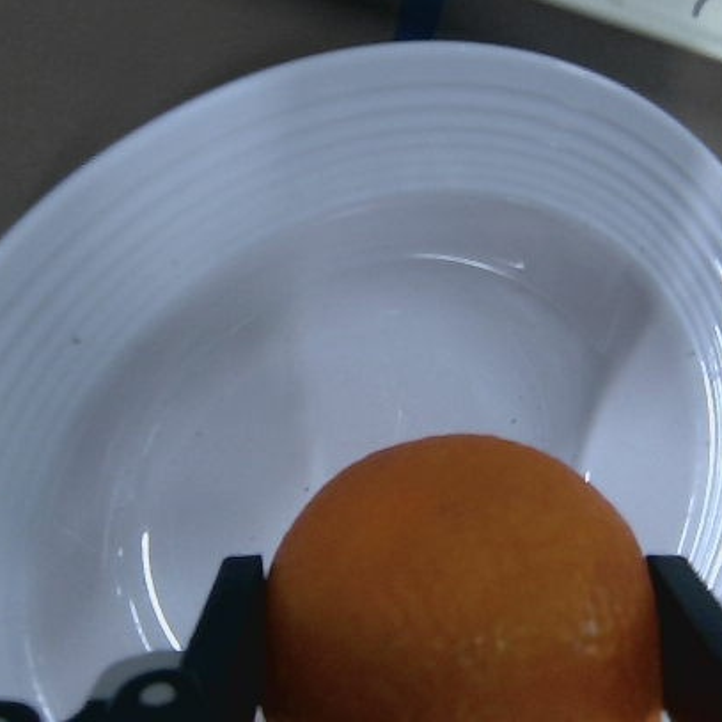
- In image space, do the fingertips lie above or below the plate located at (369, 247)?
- below
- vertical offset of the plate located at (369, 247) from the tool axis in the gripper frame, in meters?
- up: 0.067 meters
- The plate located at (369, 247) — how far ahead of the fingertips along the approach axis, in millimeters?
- 25 millimeters
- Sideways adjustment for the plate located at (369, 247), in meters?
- left: 0.016 meters
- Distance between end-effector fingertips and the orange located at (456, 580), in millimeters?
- 30 millimeters
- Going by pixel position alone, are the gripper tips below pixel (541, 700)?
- no
